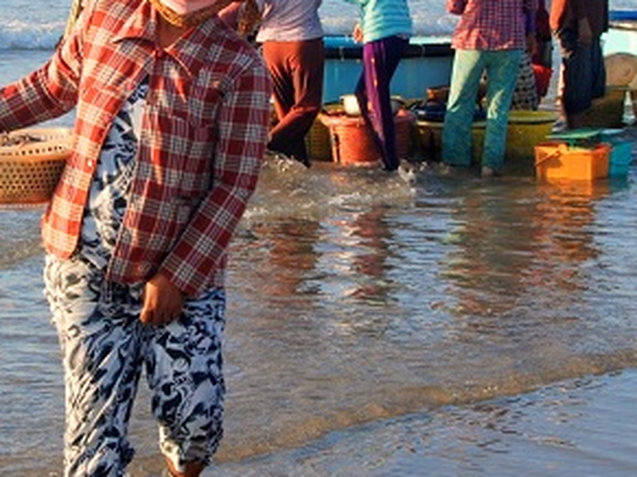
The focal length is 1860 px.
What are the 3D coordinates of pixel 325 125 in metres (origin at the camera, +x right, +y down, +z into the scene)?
(0.04, -0.76, 12.48)

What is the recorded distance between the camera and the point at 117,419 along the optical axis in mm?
4806

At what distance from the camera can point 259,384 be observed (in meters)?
6.96

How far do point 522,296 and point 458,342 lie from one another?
963mm

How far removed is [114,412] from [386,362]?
8.67 feet

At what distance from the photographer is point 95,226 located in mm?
4698

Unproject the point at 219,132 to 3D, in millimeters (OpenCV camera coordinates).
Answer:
(-250, -269, 4724)

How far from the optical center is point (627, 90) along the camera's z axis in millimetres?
14328

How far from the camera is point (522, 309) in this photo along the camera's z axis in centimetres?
827

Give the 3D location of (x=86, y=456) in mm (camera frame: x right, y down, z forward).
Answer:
(-596, 559, 4800)

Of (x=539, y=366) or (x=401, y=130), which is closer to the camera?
(x=539, y=366)

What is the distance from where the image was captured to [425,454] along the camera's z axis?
616 centimetres

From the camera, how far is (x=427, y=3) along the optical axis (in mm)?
31317

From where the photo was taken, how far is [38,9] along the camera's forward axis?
2871 centimetres

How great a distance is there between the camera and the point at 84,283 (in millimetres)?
4729

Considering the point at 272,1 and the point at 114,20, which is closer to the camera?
the point at 114,20

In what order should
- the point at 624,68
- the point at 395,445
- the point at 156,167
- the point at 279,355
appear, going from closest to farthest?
the point at 156,167
the point at 395,445
the point at 279,355
the point at 624,68

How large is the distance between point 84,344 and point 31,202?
0.42 meters

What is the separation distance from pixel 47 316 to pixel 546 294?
2.29 meters

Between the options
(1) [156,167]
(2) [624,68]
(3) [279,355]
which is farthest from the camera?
(2) [624,68]

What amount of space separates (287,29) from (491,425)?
18.7 ft

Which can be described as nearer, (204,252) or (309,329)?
(204,252)

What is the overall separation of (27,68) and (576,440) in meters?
15.1
